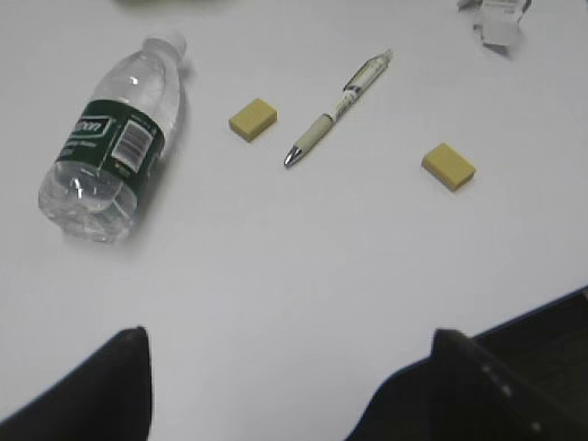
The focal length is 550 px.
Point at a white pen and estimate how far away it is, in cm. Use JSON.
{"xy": [369, 72], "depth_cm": 45.9}
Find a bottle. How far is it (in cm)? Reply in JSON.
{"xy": [92, 188], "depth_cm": 34.7}
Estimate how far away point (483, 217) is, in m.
0.40
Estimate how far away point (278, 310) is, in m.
0.36
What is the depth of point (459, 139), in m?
0.43
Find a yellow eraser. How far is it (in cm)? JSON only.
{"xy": [444, 163], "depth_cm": 40.7}
